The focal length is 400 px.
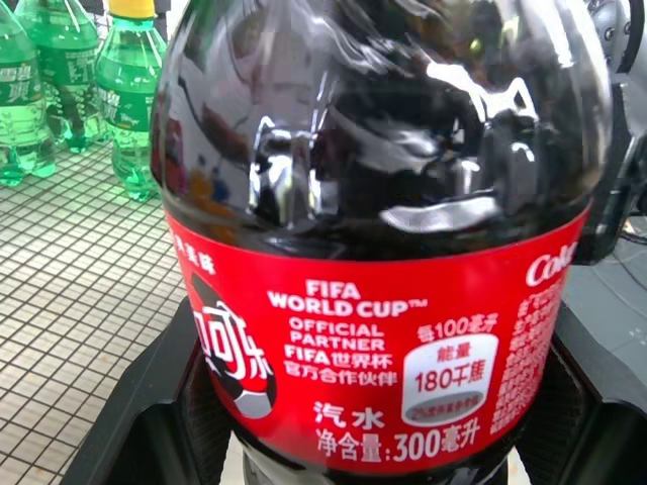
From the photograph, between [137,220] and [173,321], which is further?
[137,220]

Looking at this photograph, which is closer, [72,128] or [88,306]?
[88,306]

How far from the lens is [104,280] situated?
0.283 m

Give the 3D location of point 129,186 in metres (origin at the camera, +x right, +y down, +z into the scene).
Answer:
(-0.162, -0.050, 0.336)

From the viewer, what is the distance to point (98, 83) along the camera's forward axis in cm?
28.8

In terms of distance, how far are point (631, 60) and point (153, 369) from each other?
0.764 feet

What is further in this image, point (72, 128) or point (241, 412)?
point (72, 128)

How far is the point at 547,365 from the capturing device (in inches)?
2.65

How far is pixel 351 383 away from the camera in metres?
0.054

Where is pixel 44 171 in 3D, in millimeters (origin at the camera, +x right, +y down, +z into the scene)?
(-243, -65, 347)

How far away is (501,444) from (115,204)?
0.356 meters

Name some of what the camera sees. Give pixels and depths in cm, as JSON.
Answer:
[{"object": "label", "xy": [374, 355], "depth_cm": 5.2}]

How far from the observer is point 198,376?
0.215 ft

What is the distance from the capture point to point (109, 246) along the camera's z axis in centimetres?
30.9

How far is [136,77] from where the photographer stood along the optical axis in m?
0.282

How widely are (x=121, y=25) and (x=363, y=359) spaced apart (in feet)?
1.019

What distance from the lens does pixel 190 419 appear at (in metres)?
0.063

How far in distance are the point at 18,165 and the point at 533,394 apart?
39.8 cm
